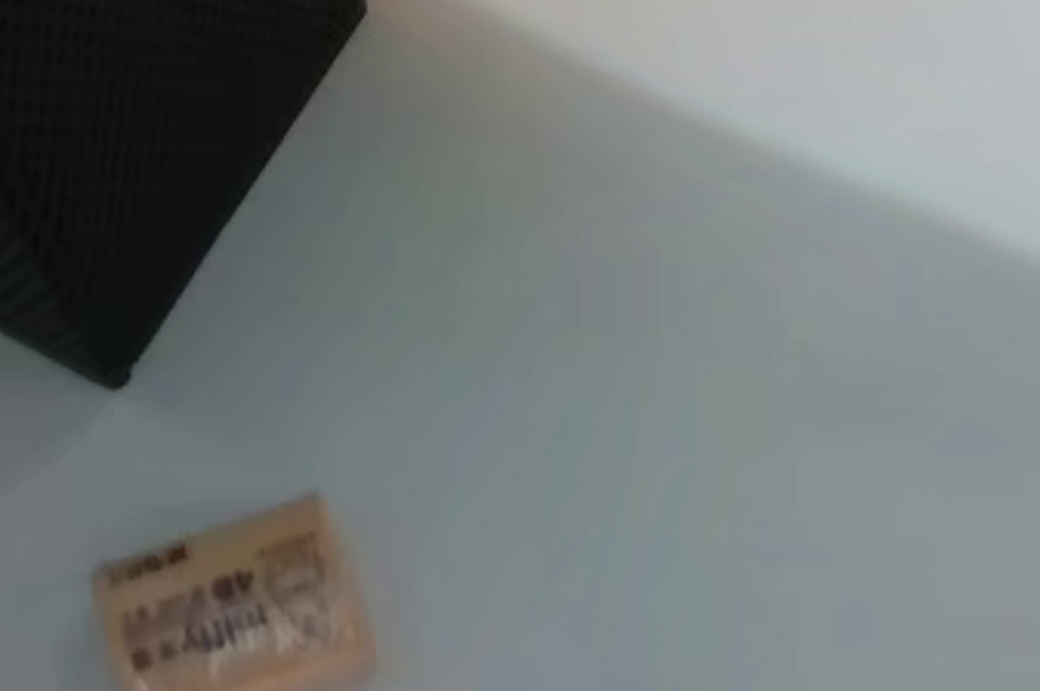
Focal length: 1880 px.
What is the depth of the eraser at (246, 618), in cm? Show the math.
Physical size ≈ 3.2 cm
Opposite edges: (112, 663), (352, 583)
Apparent size = √((352 - 112)² + (663 - 583)²) = 253 px
Distance = focal length · physical size / apparent size = 1880 · 3.2 / 253 = 23.8 cm
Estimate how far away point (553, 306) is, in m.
0.266
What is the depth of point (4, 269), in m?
0.238
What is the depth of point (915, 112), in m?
0.274
